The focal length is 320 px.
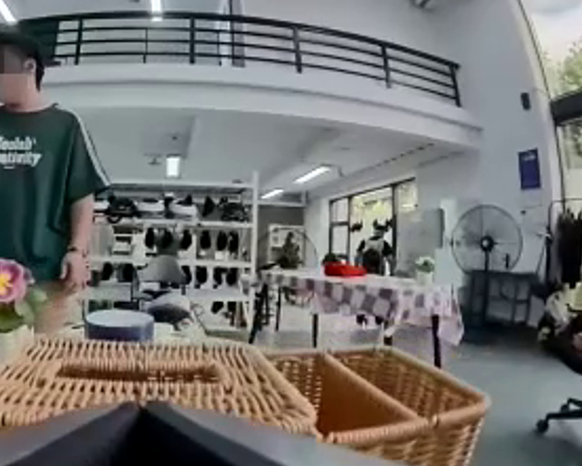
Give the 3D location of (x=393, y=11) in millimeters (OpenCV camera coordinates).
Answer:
(1757, -3209, 4568)

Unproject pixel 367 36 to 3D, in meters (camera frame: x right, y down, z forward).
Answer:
(1.168, -2.522, 4.137)

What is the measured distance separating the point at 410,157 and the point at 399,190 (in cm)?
78.3

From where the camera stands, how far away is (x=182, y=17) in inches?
128.97

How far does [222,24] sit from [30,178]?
3853mm

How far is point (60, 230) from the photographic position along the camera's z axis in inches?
35.72

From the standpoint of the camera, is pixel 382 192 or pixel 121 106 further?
pixel 382 192

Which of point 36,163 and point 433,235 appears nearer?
point 36,163

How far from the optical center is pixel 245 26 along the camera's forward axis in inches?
148.02

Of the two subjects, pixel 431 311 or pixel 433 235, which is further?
pixel 433 235

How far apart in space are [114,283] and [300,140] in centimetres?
338.8

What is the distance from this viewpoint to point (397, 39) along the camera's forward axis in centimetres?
452.8

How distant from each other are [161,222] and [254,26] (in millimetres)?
2785

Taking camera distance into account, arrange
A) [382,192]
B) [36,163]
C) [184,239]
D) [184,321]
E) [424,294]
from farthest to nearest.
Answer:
[382,192] → [184,239] → [424,294] → [184,321] → [36,163]

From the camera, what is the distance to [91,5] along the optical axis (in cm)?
452.4

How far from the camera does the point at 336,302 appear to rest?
72.98 inches

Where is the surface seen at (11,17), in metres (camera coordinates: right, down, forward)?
(-5.014, -4.634, 4.008)

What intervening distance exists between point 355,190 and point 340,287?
18.628 feet

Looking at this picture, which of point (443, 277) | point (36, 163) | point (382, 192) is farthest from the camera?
point (382, 192)

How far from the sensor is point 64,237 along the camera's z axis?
924mm

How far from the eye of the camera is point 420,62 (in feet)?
14.924

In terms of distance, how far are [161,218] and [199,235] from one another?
2.105 ft

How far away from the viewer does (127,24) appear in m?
3.218
